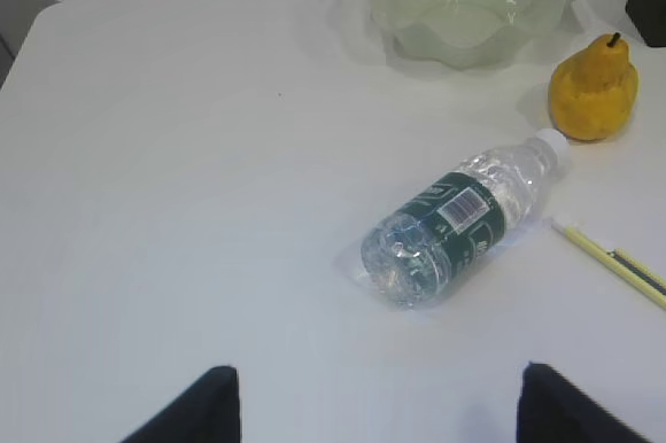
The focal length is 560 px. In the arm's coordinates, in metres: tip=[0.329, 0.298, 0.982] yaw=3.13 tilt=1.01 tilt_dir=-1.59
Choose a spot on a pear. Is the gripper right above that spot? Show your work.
Pear: at (594, 87)
Where the gripper would land: below the image
Gap right in the image: about 0.170 m
Gap up in the image: about 0.317 m
Image right, in the arm's axes = (cos(yaw), sin(yaw)) = (cos(3.13), sin(3.13)) = (-1.000, 0.012)
Image up, in the arm's axes = (-sin(yaw), cos(yaw)) = (-0.012, -1.000)
Move = gap right * image right + gap up * image up = 0.170 * (-1.000, 0.012) + 0.317 * (-0.012, -1.000) = (-0.174, -0.315) m
Target = tip + move = (0.329, 0.298) + (-0.174, -0.315) = (0.155, -0.017) m
Length of the move = sqrt((-0.174)^2 + (-0.315)^2) = 0.360 m
Lined up (within 0.02 m)? 0.360 >= 0.02, so no
